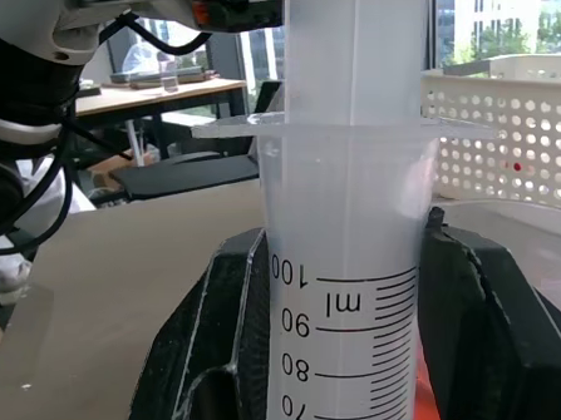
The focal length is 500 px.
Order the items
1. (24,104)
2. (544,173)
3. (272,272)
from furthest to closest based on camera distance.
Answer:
(544,173), (24,104), (272,272)

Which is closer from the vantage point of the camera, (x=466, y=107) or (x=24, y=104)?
(x=24, y=104)

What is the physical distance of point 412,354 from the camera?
0.326 ft

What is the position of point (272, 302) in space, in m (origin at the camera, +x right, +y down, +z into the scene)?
(-0.001, 0.018, 0.096)

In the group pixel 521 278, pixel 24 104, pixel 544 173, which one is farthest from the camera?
pixel 544 173

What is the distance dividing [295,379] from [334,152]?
4.6 centimetres

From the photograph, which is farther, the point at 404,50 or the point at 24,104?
the point at 24,104

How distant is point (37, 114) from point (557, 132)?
371 mm

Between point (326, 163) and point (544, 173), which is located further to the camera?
point (544, 173)

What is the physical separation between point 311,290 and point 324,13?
0.158ft

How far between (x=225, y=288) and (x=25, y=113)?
0.771ft

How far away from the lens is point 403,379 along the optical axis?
0.326 feet

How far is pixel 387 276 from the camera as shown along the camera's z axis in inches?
3.53

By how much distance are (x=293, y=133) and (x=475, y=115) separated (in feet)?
1.360

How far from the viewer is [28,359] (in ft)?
1.193

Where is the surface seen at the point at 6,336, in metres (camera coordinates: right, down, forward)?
(-0.219, 0.102, 0.398)

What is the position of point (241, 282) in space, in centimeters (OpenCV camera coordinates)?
(-0.6, 1.1, 7.4)

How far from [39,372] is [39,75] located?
20.9cm

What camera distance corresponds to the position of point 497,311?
64 mm

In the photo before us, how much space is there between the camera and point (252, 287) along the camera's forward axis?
0.255ft

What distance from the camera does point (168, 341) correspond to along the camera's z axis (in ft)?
0.216

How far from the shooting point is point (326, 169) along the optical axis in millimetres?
84

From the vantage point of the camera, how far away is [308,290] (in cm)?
9.1
